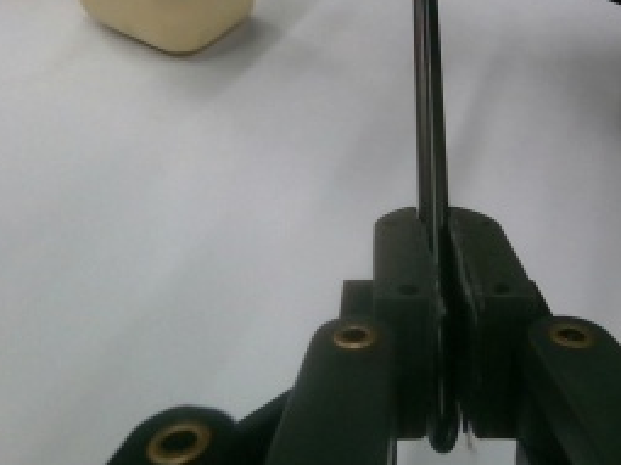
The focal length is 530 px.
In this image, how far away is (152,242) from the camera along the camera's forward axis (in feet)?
0.766

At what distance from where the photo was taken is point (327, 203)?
0.258 meters

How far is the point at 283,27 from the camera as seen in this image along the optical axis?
35.3 cm

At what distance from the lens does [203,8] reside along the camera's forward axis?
30.0 cm

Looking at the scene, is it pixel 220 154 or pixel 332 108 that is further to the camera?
pixel 332 108

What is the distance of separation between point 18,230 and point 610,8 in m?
0.498

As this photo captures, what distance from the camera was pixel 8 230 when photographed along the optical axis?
231 millimetres

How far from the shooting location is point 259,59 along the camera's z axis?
327 millimetres

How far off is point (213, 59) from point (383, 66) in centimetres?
10.7

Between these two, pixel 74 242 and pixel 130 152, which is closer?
pixel 74 242

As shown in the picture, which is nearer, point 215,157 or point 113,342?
point 113,342

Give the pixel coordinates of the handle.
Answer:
(427, 86)

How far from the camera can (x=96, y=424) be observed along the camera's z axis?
185 mm

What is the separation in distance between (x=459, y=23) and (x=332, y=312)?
281 millimetres

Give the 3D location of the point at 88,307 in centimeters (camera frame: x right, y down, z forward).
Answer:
(-8.2, 2.8, 21.2)

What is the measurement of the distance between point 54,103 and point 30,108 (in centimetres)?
1.1

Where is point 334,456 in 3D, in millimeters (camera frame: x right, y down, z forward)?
(3, 21, 51)

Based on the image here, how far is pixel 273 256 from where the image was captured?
0.235 meters
